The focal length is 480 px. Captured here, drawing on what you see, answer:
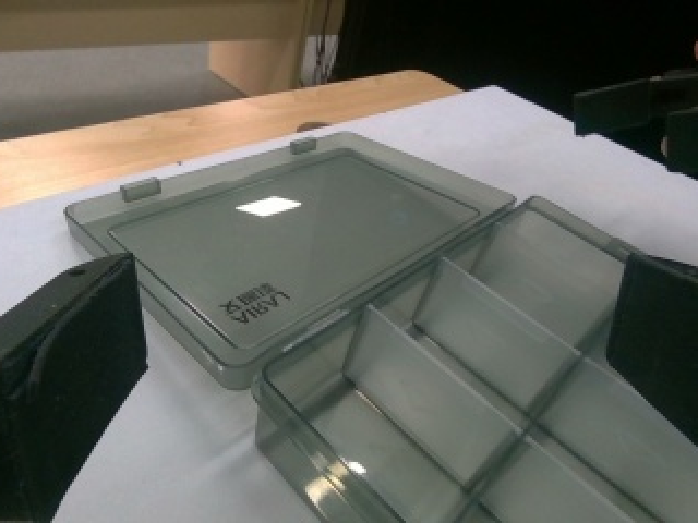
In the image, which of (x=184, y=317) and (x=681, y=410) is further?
(x=184, y=317)

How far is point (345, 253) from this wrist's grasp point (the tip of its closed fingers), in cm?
14.2

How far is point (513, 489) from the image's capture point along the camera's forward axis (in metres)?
0.150

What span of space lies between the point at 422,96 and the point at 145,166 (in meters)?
0.321

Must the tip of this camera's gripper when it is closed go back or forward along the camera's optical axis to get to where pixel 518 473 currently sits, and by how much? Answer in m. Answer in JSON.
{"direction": "forward", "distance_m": 0.034}

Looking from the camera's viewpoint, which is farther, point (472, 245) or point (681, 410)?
point (472, 245)

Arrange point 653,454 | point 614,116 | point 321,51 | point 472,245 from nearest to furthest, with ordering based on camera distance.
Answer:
point 653,454 < point 472,245 < point 614,116 < point 321,51

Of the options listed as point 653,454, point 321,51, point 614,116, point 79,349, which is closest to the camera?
point 79,349

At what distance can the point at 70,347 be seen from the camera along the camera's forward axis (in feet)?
0.215

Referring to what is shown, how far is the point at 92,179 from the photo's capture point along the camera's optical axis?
292mm

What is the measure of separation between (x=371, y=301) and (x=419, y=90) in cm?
42.8

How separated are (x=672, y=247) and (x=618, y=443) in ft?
0.740

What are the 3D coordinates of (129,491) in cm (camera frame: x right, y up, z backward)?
(-6.8, -7.1, -14.3)

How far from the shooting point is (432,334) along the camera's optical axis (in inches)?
8.53

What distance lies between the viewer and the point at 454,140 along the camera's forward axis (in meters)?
0.404

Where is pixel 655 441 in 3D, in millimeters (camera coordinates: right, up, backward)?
(104, -61, -166)

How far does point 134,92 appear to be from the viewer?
72.27 inches

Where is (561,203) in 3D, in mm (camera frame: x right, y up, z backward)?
(158, 43, -360)

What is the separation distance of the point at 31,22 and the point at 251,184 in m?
1.250

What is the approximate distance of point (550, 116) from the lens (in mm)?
498

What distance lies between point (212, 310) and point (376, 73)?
131.6 centimetres

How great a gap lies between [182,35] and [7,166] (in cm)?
133.6

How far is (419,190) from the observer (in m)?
0.306

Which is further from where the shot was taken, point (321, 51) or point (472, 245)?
point (321, 51)

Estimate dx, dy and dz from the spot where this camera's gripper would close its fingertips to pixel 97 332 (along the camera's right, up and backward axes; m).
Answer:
(-0.044, -0.009, 0.040)

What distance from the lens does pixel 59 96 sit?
5.565 ft

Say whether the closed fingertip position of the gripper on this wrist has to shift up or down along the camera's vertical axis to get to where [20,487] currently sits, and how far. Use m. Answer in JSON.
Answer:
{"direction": "down", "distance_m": 0.026}
